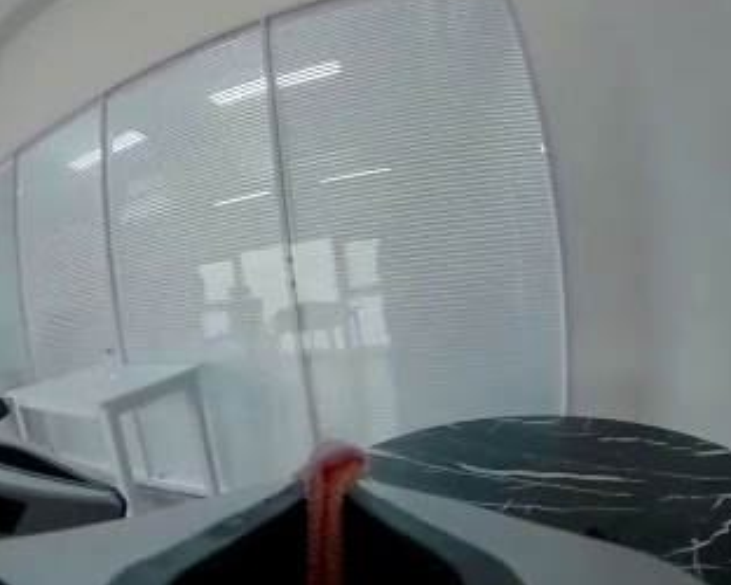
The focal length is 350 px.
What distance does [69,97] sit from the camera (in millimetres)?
1716

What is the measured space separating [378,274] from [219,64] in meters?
1.319

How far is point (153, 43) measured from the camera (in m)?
1.552

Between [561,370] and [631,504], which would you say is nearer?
[631,504]

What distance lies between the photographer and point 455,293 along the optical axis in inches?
53.56

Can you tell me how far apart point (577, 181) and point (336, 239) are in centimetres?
96.4

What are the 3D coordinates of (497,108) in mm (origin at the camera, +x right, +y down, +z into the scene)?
(527, -721, 1283)

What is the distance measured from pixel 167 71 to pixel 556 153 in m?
1.920

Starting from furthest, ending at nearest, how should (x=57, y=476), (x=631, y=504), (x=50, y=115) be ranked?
(x=50, y=115) → (x=631, y=504) → (x=57, y=476)

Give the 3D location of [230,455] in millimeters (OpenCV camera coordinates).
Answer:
(-664, 815, 1583)

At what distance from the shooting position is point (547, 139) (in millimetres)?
1229

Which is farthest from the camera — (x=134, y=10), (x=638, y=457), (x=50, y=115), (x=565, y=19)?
(x=50, y=115)

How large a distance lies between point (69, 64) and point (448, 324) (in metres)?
2.899

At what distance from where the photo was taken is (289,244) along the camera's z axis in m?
1.482

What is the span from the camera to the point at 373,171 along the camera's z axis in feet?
4.583

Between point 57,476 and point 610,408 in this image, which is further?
point 610,408

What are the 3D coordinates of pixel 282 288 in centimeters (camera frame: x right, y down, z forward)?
(-35.9, -1.7, 149.8)

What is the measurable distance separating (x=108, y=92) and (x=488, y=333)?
2.439 meters

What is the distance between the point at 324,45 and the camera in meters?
1.401

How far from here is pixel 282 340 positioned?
1.510 meters

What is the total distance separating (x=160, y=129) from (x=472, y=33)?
61.40 inches

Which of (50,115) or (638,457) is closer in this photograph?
(638,457)

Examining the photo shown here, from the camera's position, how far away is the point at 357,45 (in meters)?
1.374
